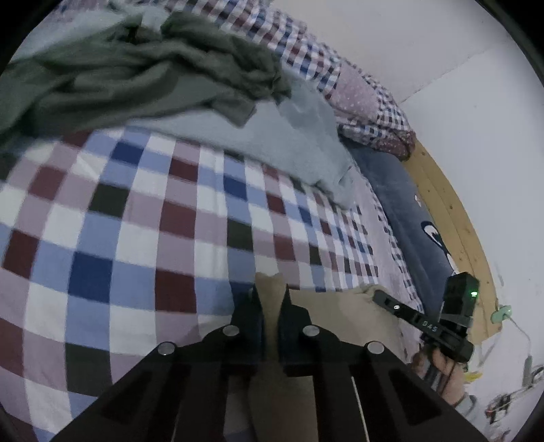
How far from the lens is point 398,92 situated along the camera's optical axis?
0.94 metres

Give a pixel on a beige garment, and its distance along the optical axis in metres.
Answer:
(340, 316), 0.188 metres

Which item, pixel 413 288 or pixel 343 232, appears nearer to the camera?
pixel 343 232

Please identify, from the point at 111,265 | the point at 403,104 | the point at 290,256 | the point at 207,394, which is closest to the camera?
the point at 207,394

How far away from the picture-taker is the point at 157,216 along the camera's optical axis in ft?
0.39

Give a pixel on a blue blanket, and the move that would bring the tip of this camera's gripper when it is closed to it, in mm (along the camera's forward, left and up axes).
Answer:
(401, 204), offset (571, -531, 161)

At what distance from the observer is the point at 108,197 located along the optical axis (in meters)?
0.10

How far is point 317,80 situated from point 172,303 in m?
0.68

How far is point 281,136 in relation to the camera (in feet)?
0.90

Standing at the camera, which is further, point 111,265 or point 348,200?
point 348,200

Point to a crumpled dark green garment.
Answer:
(136, 68)

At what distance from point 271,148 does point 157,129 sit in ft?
0.47

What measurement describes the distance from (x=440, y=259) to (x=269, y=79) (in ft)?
2.44

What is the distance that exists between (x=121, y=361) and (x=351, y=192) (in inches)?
17.91

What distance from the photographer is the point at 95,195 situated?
0.09 meters

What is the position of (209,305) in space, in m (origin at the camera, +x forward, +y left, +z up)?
(0.116, 0.035, -0.042)

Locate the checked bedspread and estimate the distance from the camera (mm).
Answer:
[136,238], 103 mm

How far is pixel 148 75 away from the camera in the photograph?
0.13m

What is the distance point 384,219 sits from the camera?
0.67 m

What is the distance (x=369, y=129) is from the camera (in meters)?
0.70

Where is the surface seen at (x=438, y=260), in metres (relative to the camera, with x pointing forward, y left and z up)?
(0.545, -0.592, -0.084)
